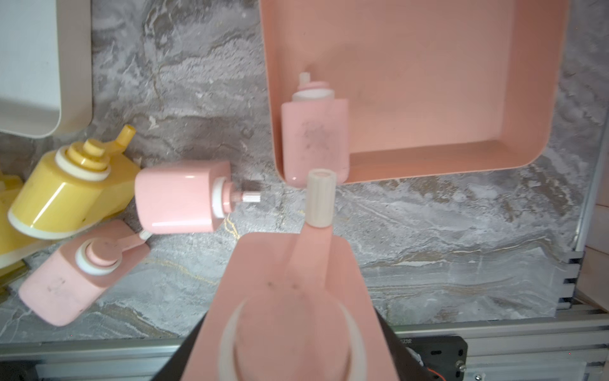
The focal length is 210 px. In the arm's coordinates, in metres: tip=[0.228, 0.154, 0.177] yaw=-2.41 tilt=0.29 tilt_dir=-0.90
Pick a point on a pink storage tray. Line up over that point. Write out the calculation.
Pink storage tray: pixel (428, 98)
Going straight down, the gripper lands at: (291, 207)
Offset right in the image ≈ 0.154 m
Offset up in the image ≈ 0.117 m
Image right, in the arm's axes = (cos(yaw), sin(yaw)) = (cos(-2.41), sin(-2.41)) = (-0.744, -0.668)
Image up, in the arm's axes = (-sin(yaw), cos(yaw)) = (0.668, -0.744)
Move = offset right × image right + offset up × image up = 0.154 × (-0.744, -0.668) + 0.117 × (0.668, -0.744) = (-0.036, -0.190) m
Target = tip + move = (0.228, 0.154) + (-0.036, -0.190) = (0.192, -0.036) m
Distance to move = √((-0.036)² + (-0.190)²) = 0.193 m
Lined up already (within 0.02 m)? 0.193 ≥ 0.02, so no
